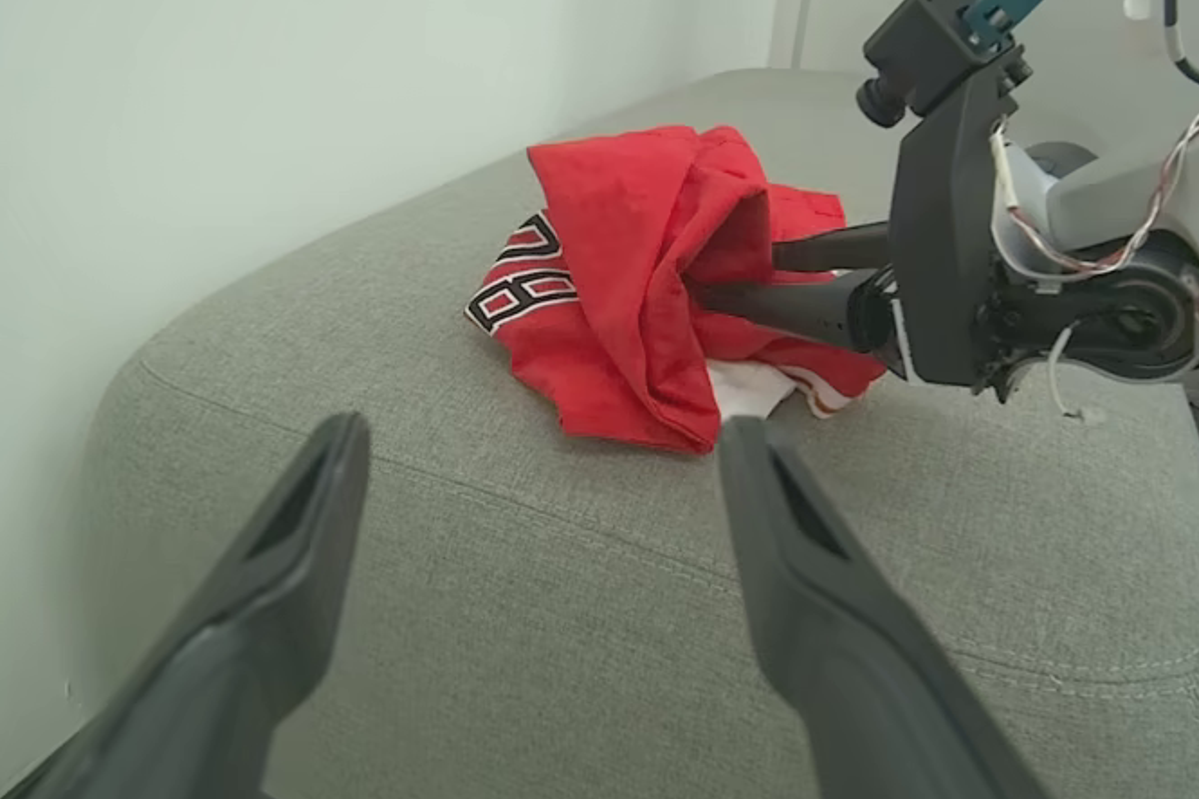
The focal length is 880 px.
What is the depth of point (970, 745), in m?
0.08
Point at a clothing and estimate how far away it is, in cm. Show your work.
Location: (664, 220)
Edges: (622, 136), (703, 452)
Size in the image = √((703 − 622)² + (452 − 136)²) = 326 px
Real size ≈ 13.7 cm
Depth = focal length × real size / size in the image = 880 × 13.7 / 326 = 37.0 cm
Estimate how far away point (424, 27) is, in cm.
67.3
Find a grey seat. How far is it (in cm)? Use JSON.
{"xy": [545, 743], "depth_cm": 36.0}
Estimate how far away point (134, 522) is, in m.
0.43
